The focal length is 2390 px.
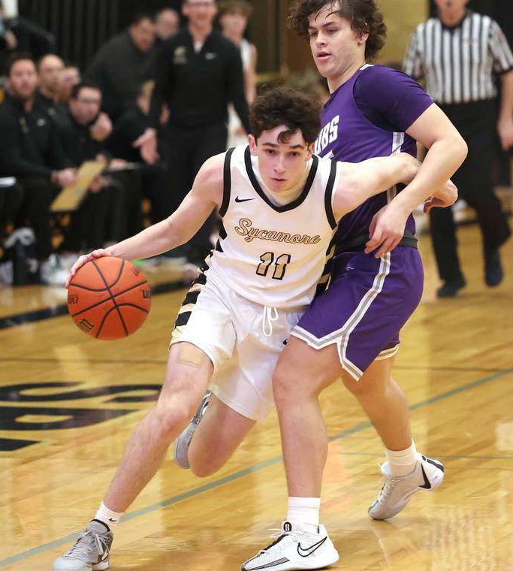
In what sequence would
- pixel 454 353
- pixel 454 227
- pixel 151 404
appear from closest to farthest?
pixel 151 404
pixel 454 353
pixel 454 227

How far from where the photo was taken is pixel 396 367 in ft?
38.7

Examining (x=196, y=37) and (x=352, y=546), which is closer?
(x=352, y=546)

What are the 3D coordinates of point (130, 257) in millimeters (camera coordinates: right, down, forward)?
(-368, -82, 6990)

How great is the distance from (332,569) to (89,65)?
18.2 meters

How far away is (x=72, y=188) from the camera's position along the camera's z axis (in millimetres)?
17254

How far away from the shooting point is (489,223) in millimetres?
15720

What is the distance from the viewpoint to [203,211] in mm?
6824

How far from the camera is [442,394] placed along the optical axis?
10629 millimetres

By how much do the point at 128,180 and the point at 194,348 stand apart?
40.7 ft

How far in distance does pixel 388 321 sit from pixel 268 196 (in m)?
0.52

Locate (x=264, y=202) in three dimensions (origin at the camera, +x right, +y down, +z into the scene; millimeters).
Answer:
(21, -231, 6653)

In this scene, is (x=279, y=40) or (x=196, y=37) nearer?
(x=196, y=37)

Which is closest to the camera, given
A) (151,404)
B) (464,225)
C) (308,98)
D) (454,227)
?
(308,98)

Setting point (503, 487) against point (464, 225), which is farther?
point (464, 225)

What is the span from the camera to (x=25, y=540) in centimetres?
707

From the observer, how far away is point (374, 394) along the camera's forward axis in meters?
7.14

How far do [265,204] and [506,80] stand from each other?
369 inches

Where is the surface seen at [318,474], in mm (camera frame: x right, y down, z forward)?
(169, 520, 6589)

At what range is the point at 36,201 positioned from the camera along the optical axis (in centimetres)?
1681

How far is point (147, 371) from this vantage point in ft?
38.3

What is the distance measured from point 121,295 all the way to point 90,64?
59.2 feet

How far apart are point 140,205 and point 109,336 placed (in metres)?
12.2
